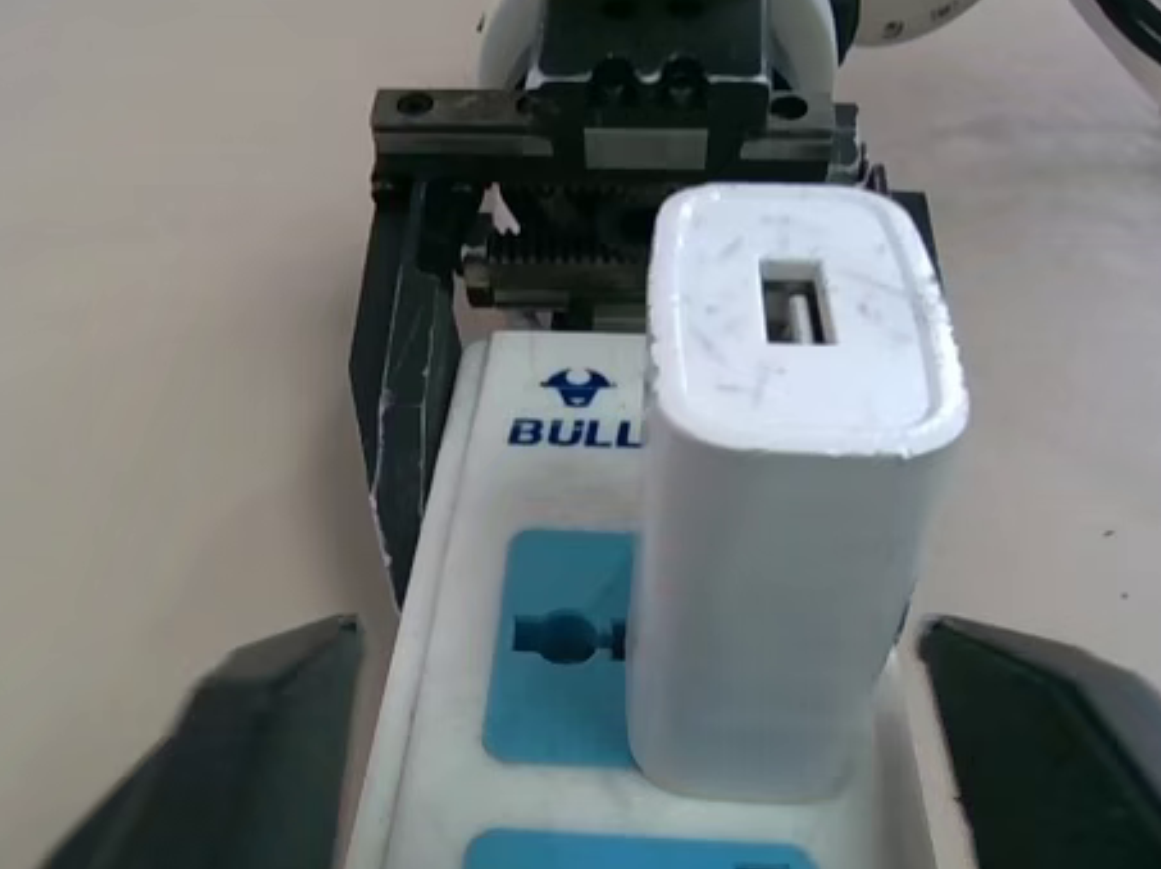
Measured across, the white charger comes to 0.021 meters.
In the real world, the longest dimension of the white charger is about 0.058 meters.
